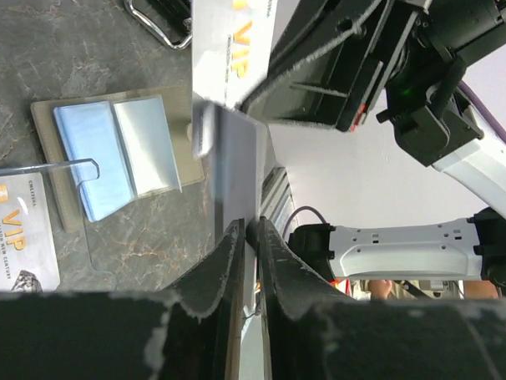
Query: I need to center on the white credit card at (1, 202). Shift left or right?
Result: left
Query: How far must I push the gripper forward so the fingertips line up with the white credit card at (1, 202)? [millimeters] Leave out the unit.
Result: 56
